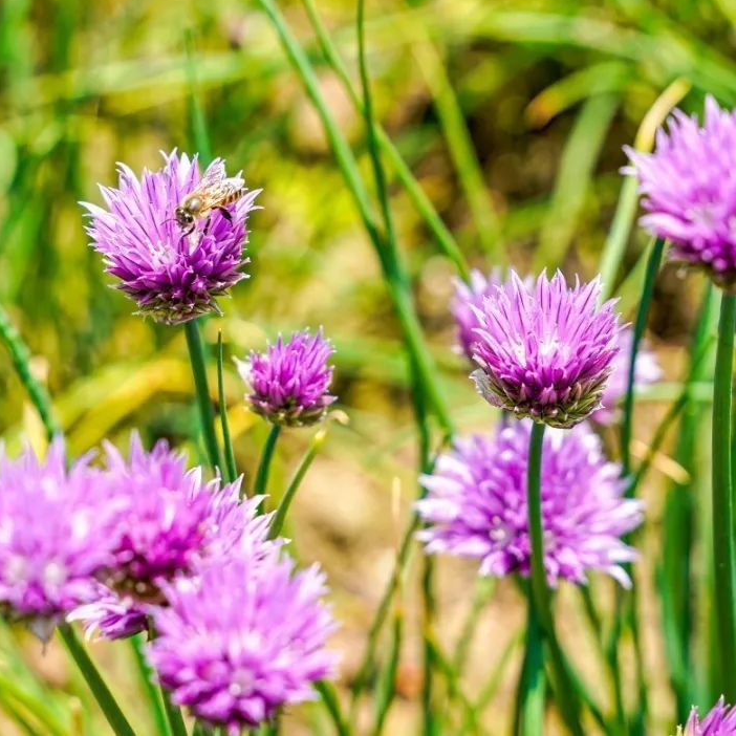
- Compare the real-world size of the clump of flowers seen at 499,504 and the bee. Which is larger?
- The clump of flowers
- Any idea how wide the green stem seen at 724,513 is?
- 0.003 m
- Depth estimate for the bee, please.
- 0.285 m
